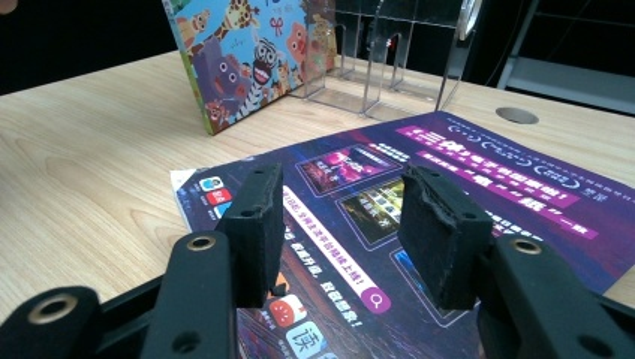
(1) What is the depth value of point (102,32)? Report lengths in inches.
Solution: about 36.0 inches
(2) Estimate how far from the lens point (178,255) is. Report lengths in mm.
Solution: about 66 millimetres
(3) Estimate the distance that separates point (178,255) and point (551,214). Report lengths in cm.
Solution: about 20.7 centimetres
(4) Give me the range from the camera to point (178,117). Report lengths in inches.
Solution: about 14.6 inches
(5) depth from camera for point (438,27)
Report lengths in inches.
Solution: about 65.5 inches
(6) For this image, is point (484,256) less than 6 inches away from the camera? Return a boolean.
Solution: true
